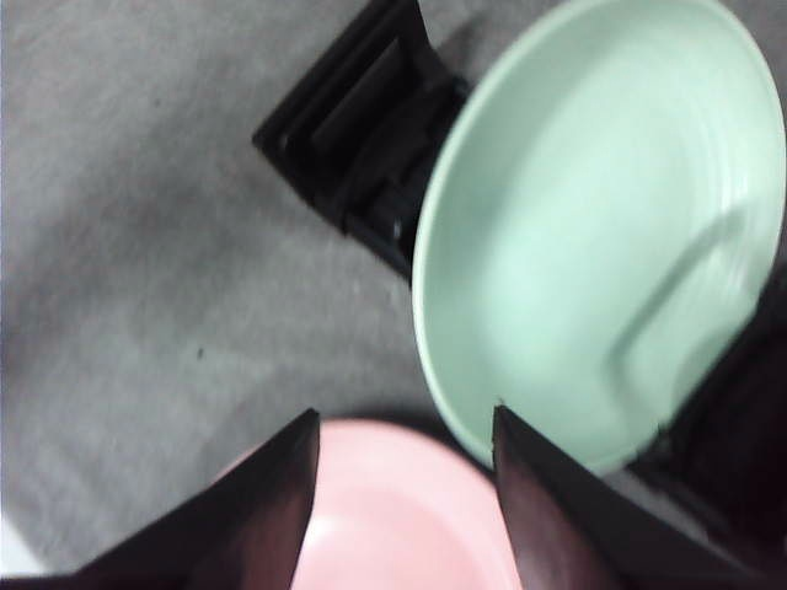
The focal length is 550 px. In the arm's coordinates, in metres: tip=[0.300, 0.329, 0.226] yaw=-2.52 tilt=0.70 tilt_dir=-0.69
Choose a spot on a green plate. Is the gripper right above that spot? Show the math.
Green plate: pixel (603, 235)
Spot straight below the gripper: (456, 442)
Offset right in the image ≈ 0.067 m
Offset up in the image ≈ 0.093 m
Image right, in the arm's axes = (cos(yaw), sin(yaw)) = (cos(-2.52), sin(-2.52)) = (-0.813, -0.582)
Image up, in the arm's axes = (-sin(yaw), cos(yaw)) = (0.582, -0.813)
Move = offset right · image right + offset up · image up = 0.067 · (-0.813, -0.582) + 0.093 · (0.582, -0.813) = (0.000, -0.115) m
New position = tip + move = (0.300, 0.329) + (0.000, -0.115) = (0.300, 0.214) m
Length of the move = √(0.000² + (-0.115)²) = 0.115 m
Lined up (within 0.02 m)? 0.115 ≥ 0.02, so no
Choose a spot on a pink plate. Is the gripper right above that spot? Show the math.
Pink plate: pixel (394, 518)
Spot straight below the gripper: (456, 442)
Offset right in the image ≈ -0.044 m
Offset up in the image ≈ -0.036 m
Image right, in the arm's axes = (cos(yaw), sin(yaw)) = (cos(-2.52), sin(-2.52)) = (-0.813, -0.582)
Image up, in the arm's axes = (-sin(yaw), cos(yaw)) = (0.582, -0.813)
Move = offset right · image right + offset up · image up = -0.044 · (-0.813, -0.582) + (-0.036) · (0.582, -0.813) = (0.015, 0.055) m
New position = tip + move = (0.300, 0.329) + (0.015, 0.055) = (0.315, 0.384) m
Length of the move = √(0.015² + 0.055²) = 0.057 m
Lined up (within 0.02 m)? 0.057 ≥ 0.02, so no
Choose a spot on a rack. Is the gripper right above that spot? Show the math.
Rack: pixel (358, 148)
Spot straight below the gripper: (456, 442)
Offset right in the image ≈ -0.059 m
Offset up in the image ≈ 0.167 m
Image right, in the arm's axes = (cos(yaw), sin(yaw)) = (cos(-2.52), sin(-2.52)) = (-0.813, -0.582)
Image up, in the arm's axes = (-sin(yaw), cos(yaw)) = (0.582, -0.813)
Move = offset right · image right + offset up · image up = -0.059 · (-0.813, -0.582) + 0.167 · (0.582, -0.813) = (0.145, -0.101) m
New position = tip + move = (0.300, 0.329) + (0.145, -0.101) = (0.445, 0.228) m
Length of the move = √(0.145² + (-0.101)²) = 0.177 m
Lined up (within 0.02 m)? 0.177 ≥ 0.02, so no
